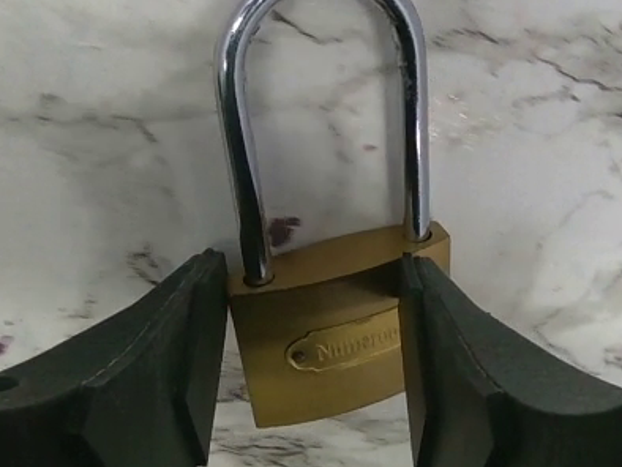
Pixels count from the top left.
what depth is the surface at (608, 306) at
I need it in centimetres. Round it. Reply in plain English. 19cm from the camera.
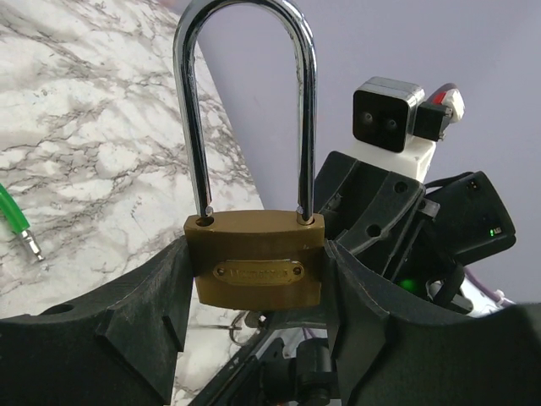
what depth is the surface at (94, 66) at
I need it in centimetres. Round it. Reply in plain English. 48cm from the camera.
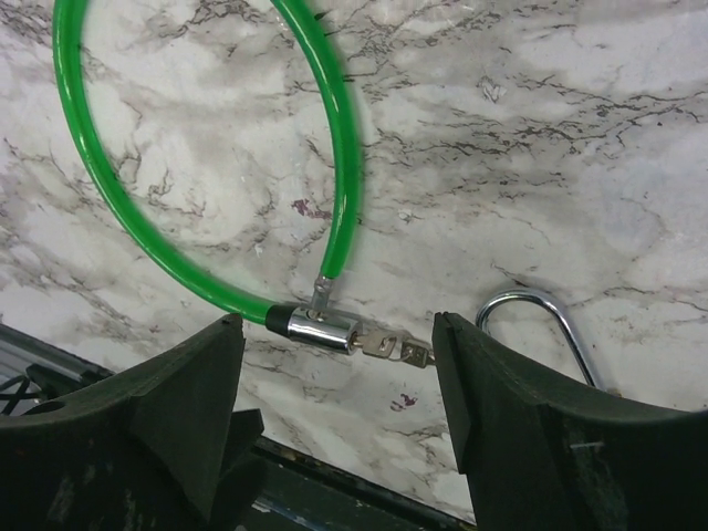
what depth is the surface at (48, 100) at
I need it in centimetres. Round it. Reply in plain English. 29cm from the camera.
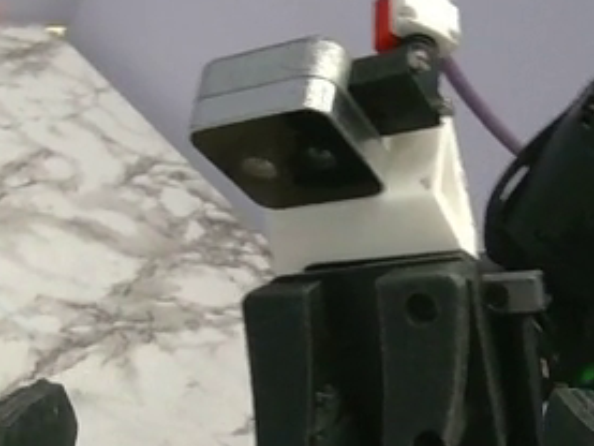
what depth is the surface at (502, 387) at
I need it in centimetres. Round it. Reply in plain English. 21cm from the camera.
